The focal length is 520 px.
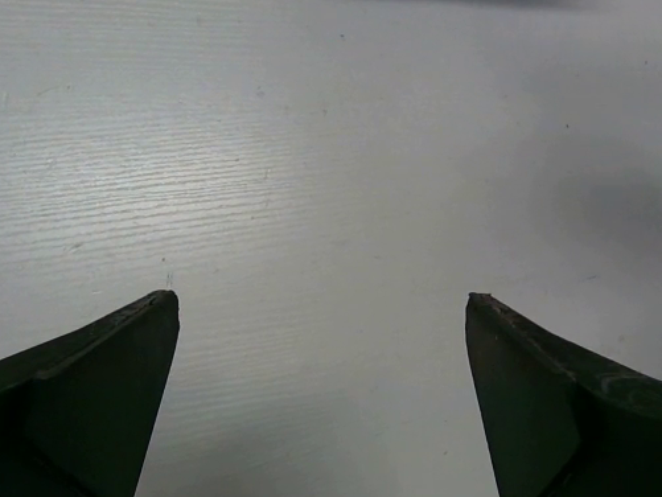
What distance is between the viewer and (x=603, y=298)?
387 millimetres

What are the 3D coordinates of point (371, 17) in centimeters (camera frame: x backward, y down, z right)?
(-34.3, -15.4, 2.7)

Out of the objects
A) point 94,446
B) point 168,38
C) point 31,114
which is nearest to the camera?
point 94,446

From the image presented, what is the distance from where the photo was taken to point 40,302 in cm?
25.9

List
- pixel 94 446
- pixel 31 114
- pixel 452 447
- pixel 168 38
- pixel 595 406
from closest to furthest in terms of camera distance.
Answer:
1. pixel 595 406
2. pixel 94 446
3. pixel 31 114
4. pixel 168 38
5. pixel 452 447

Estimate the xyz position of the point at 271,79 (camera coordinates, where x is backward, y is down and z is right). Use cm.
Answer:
(-31.4, -10.2, -3.6)

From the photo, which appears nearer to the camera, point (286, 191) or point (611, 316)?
point (286, 191)

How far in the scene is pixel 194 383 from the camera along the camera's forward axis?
280 millimetres

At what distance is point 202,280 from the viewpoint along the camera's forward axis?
11.31 inches

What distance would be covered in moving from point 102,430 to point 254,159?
0.717 feet

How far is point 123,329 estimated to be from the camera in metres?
0.115

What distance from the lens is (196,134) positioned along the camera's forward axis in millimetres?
295

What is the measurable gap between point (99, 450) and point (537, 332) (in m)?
0.093

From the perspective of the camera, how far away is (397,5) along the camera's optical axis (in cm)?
35.1

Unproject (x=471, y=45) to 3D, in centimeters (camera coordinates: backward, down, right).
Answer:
(-36.9, -14.6, 10.1)

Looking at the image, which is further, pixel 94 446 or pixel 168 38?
pixel 168 38

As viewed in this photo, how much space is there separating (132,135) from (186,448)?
171 mm

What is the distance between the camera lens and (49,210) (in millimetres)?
265

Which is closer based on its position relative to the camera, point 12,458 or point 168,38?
point 12,458

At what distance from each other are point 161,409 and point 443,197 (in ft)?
0.707

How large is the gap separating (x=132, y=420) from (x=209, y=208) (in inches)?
7.27

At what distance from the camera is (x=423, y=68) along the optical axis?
1.159ft

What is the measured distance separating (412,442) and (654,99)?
0.351 m
